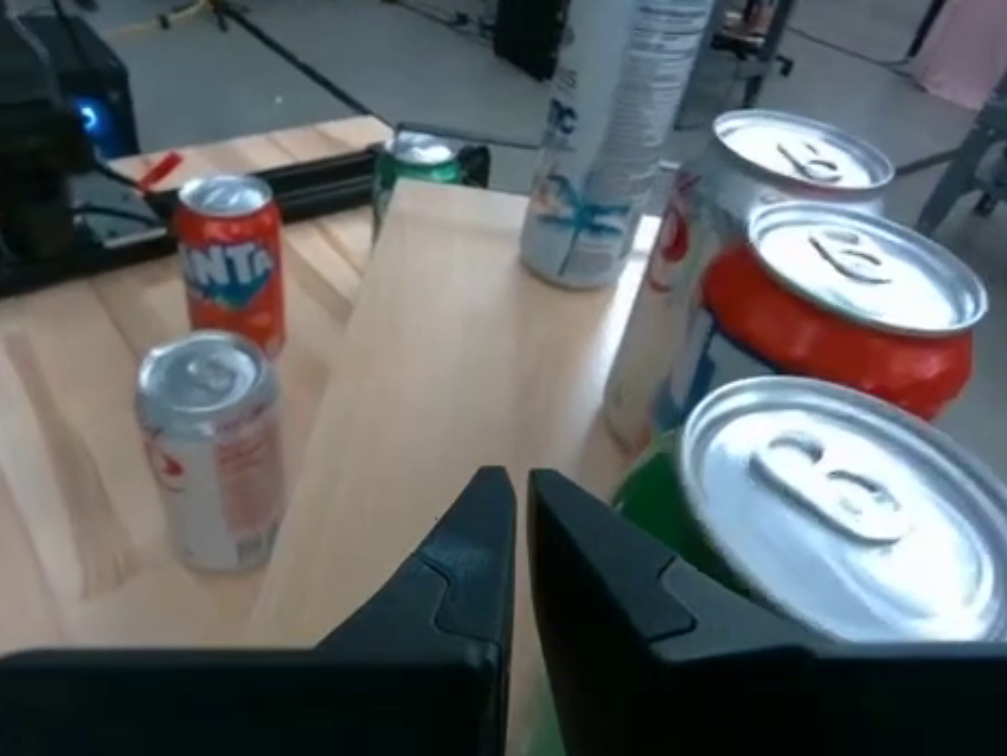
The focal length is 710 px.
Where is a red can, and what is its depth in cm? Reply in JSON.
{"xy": [228, 213], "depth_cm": 42.3}
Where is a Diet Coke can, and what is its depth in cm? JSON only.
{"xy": [208, 386], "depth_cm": 31.2}
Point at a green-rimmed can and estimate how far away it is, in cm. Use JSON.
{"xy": [826, 505], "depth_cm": 12.1}
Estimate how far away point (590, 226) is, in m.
0.332
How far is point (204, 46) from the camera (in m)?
3.296
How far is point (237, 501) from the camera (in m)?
0.337
